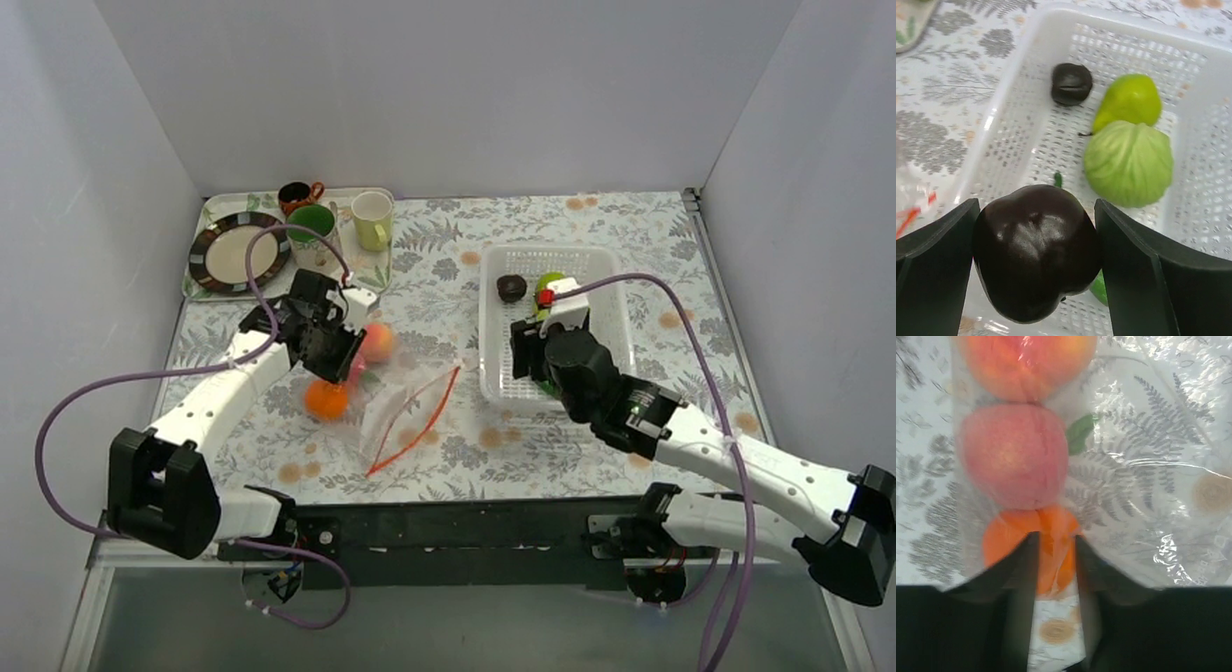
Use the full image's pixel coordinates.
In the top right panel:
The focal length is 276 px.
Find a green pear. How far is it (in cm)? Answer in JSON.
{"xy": [1131, 101], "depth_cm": 32.5}
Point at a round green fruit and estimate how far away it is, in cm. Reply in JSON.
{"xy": [1128, 161], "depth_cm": 27.5}
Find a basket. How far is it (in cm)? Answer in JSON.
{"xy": [1026, 133], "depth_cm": 35.0}
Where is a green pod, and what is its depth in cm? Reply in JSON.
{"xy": [1099, 288], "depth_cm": 29.5}
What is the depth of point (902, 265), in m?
0.067
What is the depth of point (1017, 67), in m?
0.294
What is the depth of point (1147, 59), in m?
0.343
